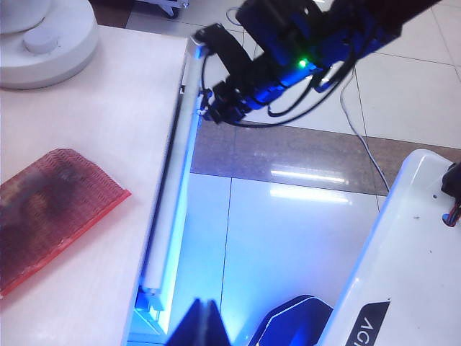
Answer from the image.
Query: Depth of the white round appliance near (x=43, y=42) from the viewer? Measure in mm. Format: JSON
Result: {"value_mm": 454}
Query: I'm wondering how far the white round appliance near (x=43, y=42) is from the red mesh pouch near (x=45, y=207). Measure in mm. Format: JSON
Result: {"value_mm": 239}
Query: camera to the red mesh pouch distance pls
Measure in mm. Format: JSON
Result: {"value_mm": 373}
